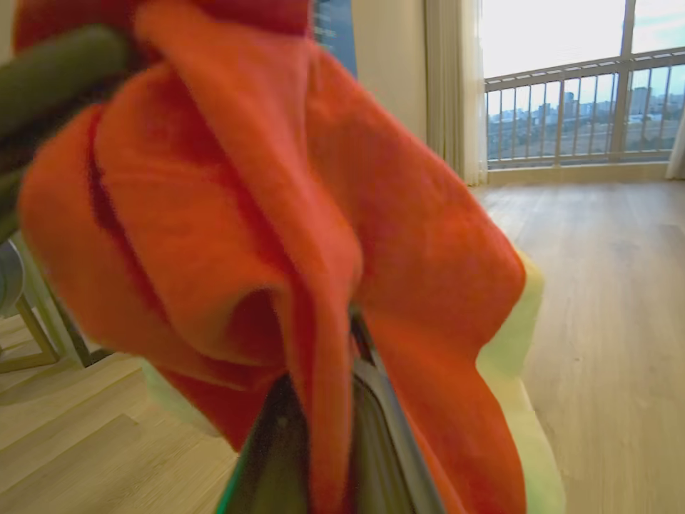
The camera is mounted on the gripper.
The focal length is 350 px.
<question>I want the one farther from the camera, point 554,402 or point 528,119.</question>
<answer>Point 528,119</answer>
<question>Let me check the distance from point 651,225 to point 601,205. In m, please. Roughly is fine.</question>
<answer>Roughly 0.5 metres</answer>
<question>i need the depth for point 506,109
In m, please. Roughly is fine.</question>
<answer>Roughly 3.4 metres</answer>
